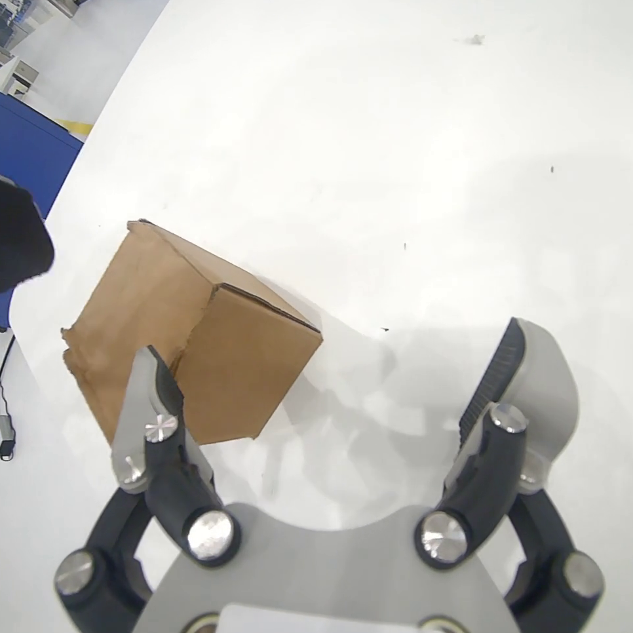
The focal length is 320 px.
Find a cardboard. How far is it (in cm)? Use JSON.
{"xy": [232, 342], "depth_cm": 13.4}
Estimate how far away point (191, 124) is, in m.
0.32
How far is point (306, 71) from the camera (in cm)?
25.3
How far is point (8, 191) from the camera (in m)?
0.09
